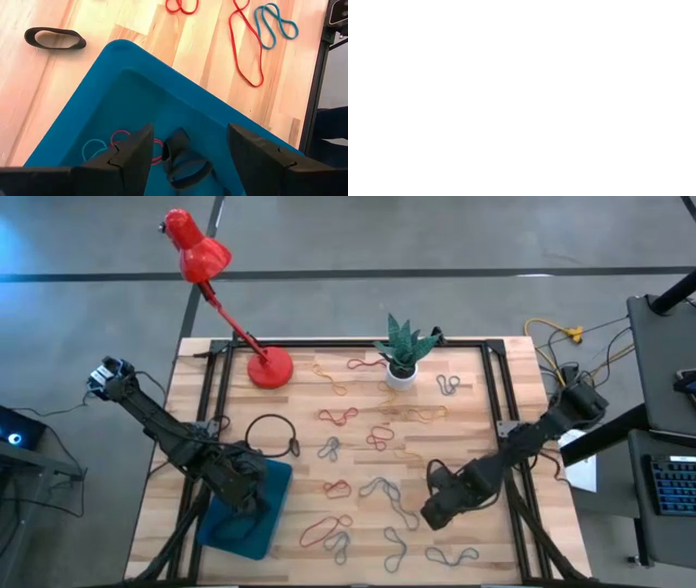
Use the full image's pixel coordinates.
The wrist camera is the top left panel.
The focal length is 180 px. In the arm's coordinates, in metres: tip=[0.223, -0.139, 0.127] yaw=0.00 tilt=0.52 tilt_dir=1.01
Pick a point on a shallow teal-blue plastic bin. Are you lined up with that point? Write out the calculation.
Shallow teal-blue plastic bin: pixel (108, 103)
Where the gripper would land: (155, 122)
Gap right in the image ≈ -0.058 m
Gap up in the image ≈ 0.024 m
Image right, in the arm's axes = (cos(yaw), sin(yaw)) = (cos(0.00), sin(0.00)) = (1.000, 0.000)
Image up, in the arm's axes = (-sin(yaw), cos(yaw)) = (0.000, 1.000)
Move = gap right * image right + gap up * image up = -0.058 * (1.000, 0.000) + 0.024 * (0.000, 1.000) = (-0.058, 0.024) m
Target = tip + move = (0.223, -0.139) + (-0.058, 0.024) = (0.165, -0.115) m
Length of the move = sqrt((-0.058)^2 + 0.024^2) = 0.063 m
Lined up (within 0.02 m)? 0.063 >= 0.02, so no
